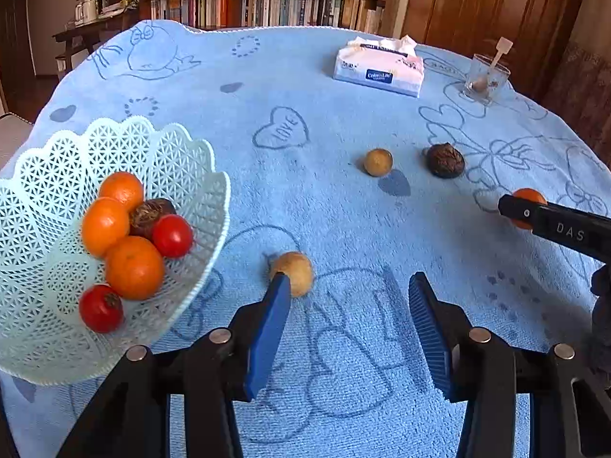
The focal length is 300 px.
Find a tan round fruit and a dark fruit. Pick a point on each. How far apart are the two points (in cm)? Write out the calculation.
Tan round fruit: pixel (296, 264), depth ≈ 16.6 cm
Dark fruit: pixel (149, 210), depth ≈ 16.6 cm
Difference across the image ≈ 10.8 cm
Depth difference = 16.6 - 16.6 = 0.0 cm
Straight-line distance = √(difference across the image² + depth difference²) = √(10.8² + 0.0²) = 10.8 cm
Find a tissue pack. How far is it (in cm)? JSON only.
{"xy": [386, 63], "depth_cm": 37.9}
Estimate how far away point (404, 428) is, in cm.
12.1
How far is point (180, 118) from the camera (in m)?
0.28
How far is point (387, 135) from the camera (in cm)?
31.8
